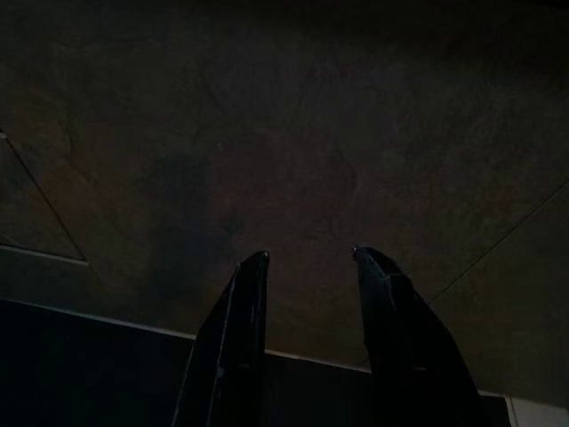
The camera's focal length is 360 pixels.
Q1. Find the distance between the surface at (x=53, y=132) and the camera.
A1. Looks like 33.2 centimeters.

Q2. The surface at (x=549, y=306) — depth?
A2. About 43.6 centimeters from the camera.

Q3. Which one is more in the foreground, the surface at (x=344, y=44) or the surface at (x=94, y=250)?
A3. The surface at (x=344, y=44).

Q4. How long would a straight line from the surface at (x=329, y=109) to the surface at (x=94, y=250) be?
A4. I'd say 40.3 centimeters.

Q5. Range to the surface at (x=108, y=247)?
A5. The camera is 48.4 centimeters from the surface at (x=108, y=247).

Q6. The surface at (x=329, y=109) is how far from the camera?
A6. Estimated at 26.5 centimeters.

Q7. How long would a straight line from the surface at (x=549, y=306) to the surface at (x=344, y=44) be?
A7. My estimate is 42.0 centimeters.

